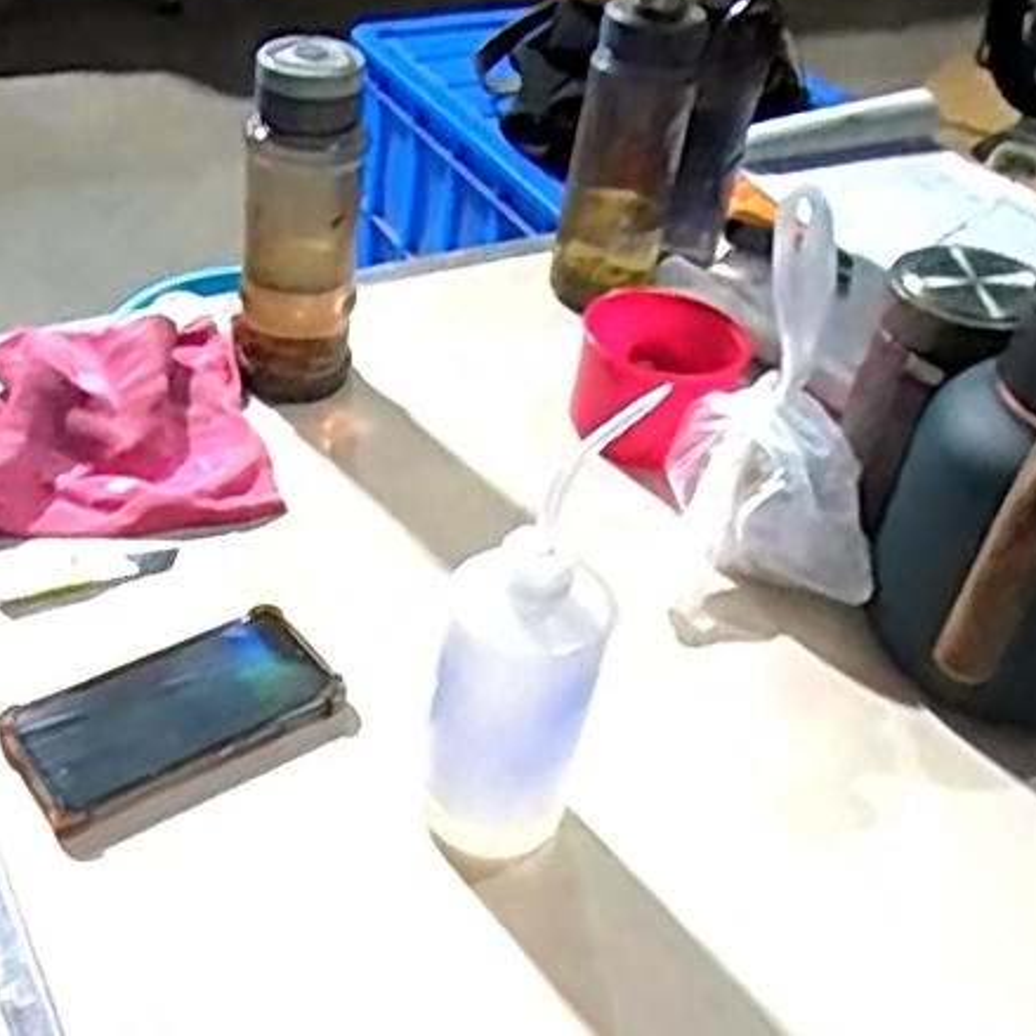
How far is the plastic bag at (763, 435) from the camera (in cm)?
75.9
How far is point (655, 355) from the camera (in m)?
0.850
